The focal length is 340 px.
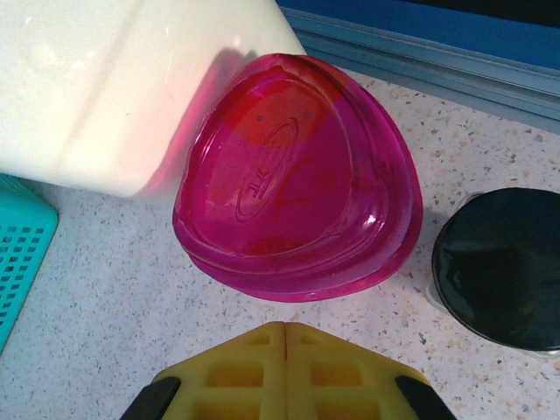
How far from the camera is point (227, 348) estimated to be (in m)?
0.08

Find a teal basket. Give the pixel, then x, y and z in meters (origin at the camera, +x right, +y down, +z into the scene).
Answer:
(22,254), at (-0.260, 0.041, 0.340)

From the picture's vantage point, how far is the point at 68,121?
0.357 ft

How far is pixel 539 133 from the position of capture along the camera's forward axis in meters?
0.18

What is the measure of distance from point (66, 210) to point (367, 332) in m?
0.34

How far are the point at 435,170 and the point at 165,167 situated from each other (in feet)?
0.49

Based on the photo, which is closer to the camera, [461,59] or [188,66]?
[188,66]

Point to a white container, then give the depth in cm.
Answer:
(114, 79), 11.2 cm

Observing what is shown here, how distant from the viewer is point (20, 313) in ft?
1.22

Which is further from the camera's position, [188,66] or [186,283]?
[186,283]

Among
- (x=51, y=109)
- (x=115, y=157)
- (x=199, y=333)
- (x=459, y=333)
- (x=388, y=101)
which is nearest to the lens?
(x=51, y=109)

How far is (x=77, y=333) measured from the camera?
1.055ft

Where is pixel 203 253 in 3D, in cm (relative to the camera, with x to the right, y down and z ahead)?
(-3.1, 1.6, 13.8)

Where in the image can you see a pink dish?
[297,174]

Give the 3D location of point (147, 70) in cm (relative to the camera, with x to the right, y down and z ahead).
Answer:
(-4.7, -5.0, 12.0)

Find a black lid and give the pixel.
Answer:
(499, 267)

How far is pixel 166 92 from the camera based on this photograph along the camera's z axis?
5.09 inches

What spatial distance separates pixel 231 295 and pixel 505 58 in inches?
8.87

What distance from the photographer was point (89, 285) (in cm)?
32.7

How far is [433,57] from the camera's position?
20.8 cm

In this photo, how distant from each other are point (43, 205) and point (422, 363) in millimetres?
379
